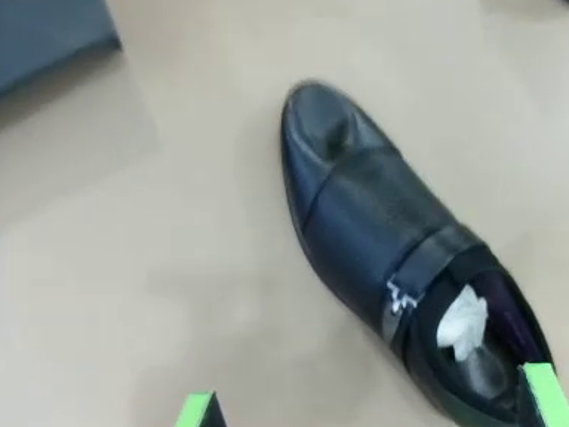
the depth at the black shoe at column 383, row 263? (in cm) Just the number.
32.0
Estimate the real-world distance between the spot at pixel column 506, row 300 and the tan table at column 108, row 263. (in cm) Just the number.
26.2
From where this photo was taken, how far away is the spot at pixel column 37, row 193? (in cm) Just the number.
35.7
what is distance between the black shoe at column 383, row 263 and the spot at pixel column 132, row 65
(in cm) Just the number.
23.1
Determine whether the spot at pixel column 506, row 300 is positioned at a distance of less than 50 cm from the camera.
yes
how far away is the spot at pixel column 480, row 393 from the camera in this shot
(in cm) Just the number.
30.0
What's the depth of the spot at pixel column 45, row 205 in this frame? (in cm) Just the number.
35.7
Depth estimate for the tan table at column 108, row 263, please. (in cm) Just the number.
35.7
